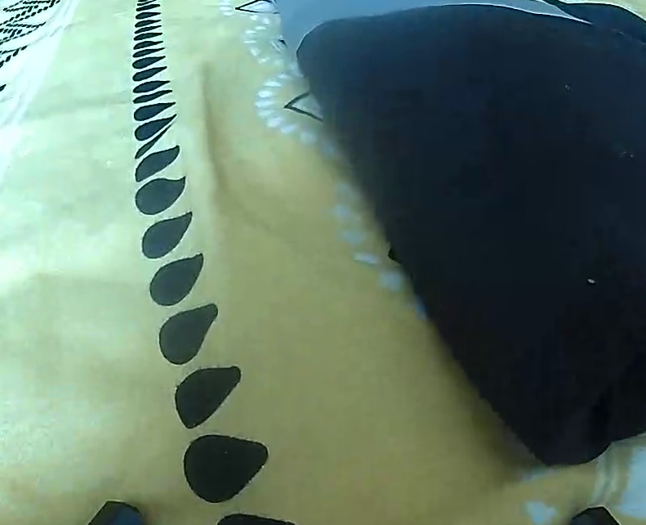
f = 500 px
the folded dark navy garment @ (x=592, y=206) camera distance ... 11.7 cm
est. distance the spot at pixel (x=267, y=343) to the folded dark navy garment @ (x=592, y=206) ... 8.9 cm
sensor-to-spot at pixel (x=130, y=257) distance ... 13.6 cm
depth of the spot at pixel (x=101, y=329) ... 11.8 cm
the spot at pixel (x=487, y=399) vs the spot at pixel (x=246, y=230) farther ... The spot at pixel (x=246, y=230)
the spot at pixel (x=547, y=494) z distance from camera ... 8.9 cm
